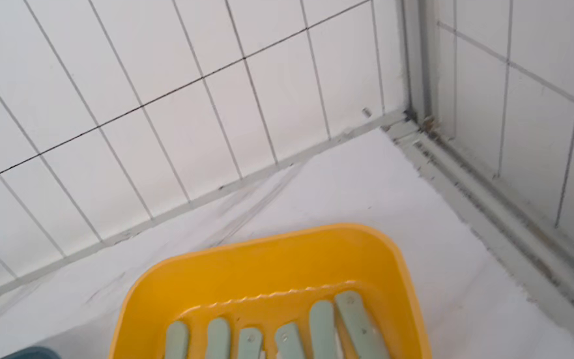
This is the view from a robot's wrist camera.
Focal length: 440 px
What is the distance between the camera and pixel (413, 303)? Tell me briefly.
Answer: 31.4 centimeters.
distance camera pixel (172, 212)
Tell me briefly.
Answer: The depth is 57.7 centimeters.
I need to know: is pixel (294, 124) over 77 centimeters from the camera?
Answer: no
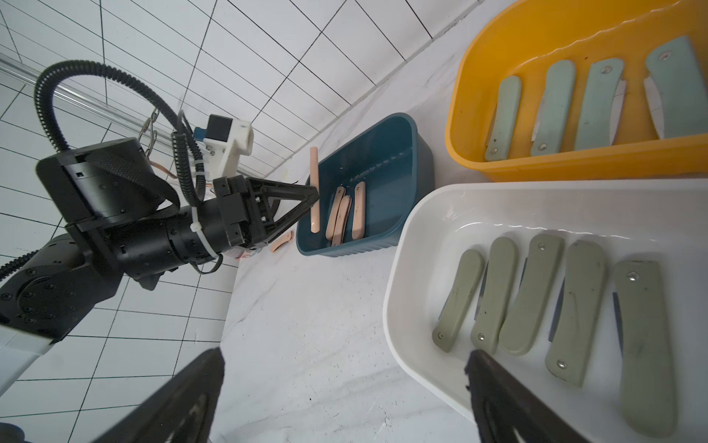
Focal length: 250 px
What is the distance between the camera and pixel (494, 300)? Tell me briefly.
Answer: 22.6 centimeters.
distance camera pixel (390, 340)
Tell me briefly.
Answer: The depth is 23.4 centimeters.
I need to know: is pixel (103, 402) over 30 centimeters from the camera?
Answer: yes
